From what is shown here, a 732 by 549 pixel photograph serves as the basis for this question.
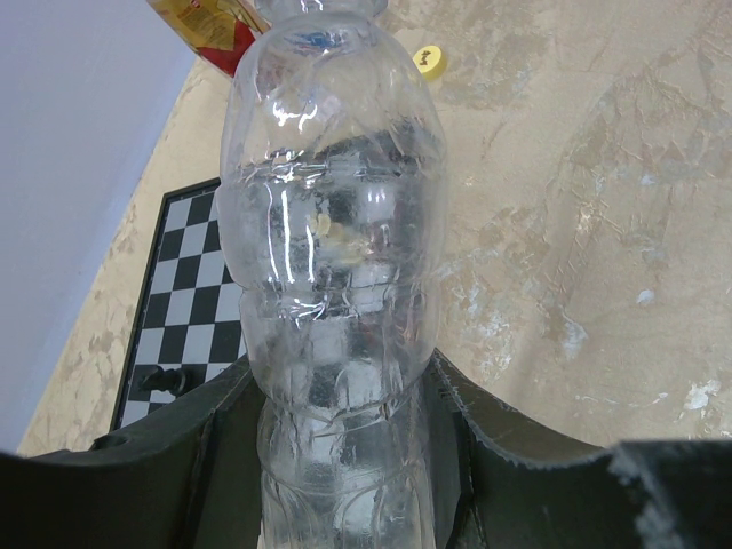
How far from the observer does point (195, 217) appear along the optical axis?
1.526ft

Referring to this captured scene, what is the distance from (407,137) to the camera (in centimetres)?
9.2

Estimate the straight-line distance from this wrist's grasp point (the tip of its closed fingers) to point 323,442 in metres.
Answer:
0.057

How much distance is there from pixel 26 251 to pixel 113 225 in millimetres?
100

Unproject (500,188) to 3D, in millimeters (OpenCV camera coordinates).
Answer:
(93, -66, 328)

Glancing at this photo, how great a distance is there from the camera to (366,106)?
0.088m

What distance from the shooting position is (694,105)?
11.00 inches

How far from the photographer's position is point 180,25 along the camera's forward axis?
0.426 metres

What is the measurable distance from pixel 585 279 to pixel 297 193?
24.4 centimetres

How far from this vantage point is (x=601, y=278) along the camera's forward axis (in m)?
0.275

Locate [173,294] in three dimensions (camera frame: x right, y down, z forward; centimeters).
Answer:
(-20.0, 1.6, 44.4)

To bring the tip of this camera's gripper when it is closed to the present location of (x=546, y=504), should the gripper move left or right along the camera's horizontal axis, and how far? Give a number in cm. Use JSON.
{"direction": "right", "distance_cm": 2.7}

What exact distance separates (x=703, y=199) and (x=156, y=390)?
451mm

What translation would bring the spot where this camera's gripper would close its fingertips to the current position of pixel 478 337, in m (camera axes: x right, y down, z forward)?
(0.079, 0.016, 0.153)

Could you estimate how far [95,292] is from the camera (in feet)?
1.831

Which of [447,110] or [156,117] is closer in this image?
[447,110]

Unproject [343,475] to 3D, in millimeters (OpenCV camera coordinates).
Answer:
(-6, 42, 94)

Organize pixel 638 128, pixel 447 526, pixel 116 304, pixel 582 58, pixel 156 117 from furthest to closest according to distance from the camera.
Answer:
pixel 156 117 → pixel 116 304 → pixel 582 58 → pixel 638 128 → pixel 447 526

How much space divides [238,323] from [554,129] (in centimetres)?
29.5

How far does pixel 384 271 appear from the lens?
0.090m

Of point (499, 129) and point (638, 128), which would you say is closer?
point (638, 128)

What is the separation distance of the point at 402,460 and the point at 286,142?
7.2 cm

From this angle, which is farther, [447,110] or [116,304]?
[116,304]

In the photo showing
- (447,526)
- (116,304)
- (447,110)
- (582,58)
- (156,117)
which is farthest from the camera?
(156,117)

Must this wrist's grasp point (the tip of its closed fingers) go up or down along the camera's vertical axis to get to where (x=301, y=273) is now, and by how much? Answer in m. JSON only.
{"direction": "up", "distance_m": 0.025}

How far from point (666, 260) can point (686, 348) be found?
52 millimetres

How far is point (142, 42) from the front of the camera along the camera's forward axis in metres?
0.591
